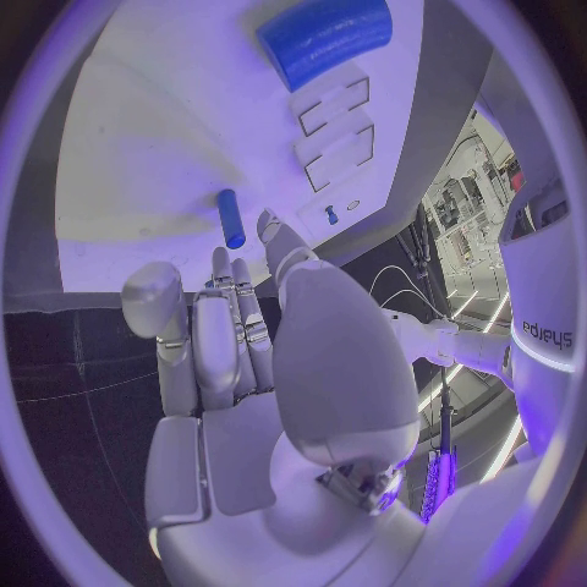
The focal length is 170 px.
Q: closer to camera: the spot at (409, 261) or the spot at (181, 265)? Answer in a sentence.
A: In the comparison between the spot at (409, 261) and the spot at (181, 265), the closer to the camera is the spot at (181, 265).
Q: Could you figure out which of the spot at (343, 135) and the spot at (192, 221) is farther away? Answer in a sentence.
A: From the camera's viewpoint, the farther of the spot at (343, 135) and the spot at (192, 221) is the spot at (192, 221).
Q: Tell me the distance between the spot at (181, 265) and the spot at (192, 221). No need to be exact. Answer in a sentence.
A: Going straight from the spot at (181, 265) to the spot at (192, 221) covers 0.08 meters.
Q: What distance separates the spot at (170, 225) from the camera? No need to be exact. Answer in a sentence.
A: From where the picture was taken, the spot at (170, 225) is about 0.13 meters away.
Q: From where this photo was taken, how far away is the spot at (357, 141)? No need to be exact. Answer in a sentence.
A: In this image, the depth of the spot at (357, 141) is roughly 0.11 meters.
